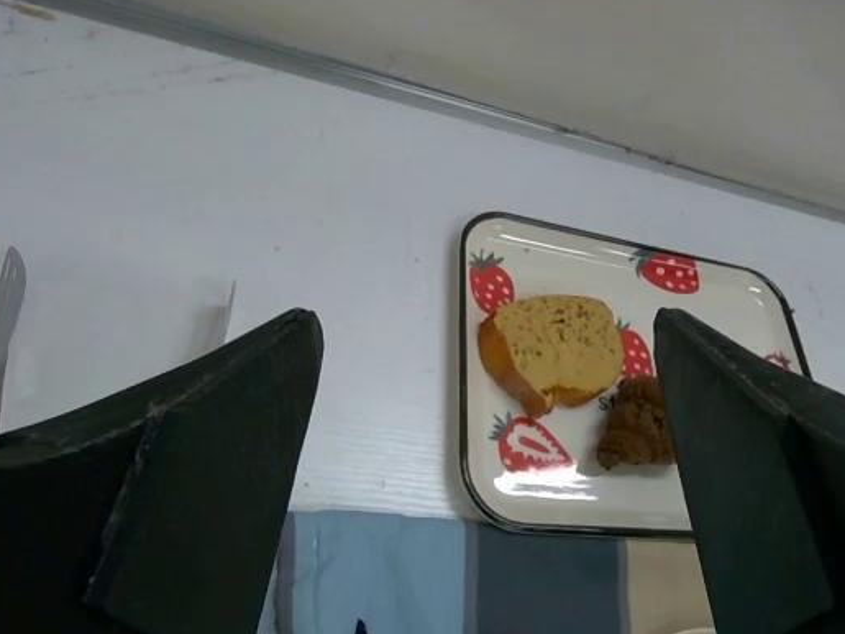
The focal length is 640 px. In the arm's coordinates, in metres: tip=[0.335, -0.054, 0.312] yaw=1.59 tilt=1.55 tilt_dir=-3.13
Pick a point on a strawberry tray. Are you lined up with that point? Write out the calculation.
Strawberry tray: at (534, 478)
Going straight down, the gripper lands at: (307, 571)
Error right in the image ≈ 0.145 m
Error up in the image ≈ 0.073 m
Image right, in the arm's axes = (cos(yaw), sin(yaw)) = (cos(1.59), sin(1.59)) = (-0.019, 1.000)
Image up, in the arm's axes = (-sin(yaw), cos(yaw)) = (-1.000, -0.019)
Move = error right × image right + error up × image up = 0.145 × (-0.019, 1.000) + 0.073 × (-1.000, -0.019) = (-0.076, 0.144) m
Goal = tip + move = (0.335, -0.054) + (-0.076, 0.144) = (0.259, 0.090) m
Length of the move = √((-0.076)² + 0.144²) = 0.163 m
Lined up (within 0.02 m)? 0.163 ≥ 0.02, so no
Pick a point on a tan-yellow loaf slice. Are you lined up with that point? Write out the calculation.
Tan-yellow loaf slice: at (552, 349)
Going straight down, the gripper lands at: (307, 571)
Error right in the image ≈ 0.153 m
Error up in the image ≈ 0.166 m
Image right, in the arm's axes = (cos(yaw), sin(yaw)) = (cos(1.59), sin(1.59)) = (-0.019, 1.000)
Image up, in the arm's axes = (-sin(yaw), cos(yaw)) = (-1.000, -0.019)
Move = error right × image right + error up × image up = 0.153 × (-0.019, 1.000) + 0.166 × (-1.000, -0.019) = (-0.169, 0.150) m
Goal = tip + move = (0.335, -0.054) + (-0.169, 0.150) = (0.166, 0.096) m
Length of the move = √((-0.169)² + 0.150²) = 0.226 m
Lined up (within 0.02 m)? 0.226 ≥ 0.02, so no
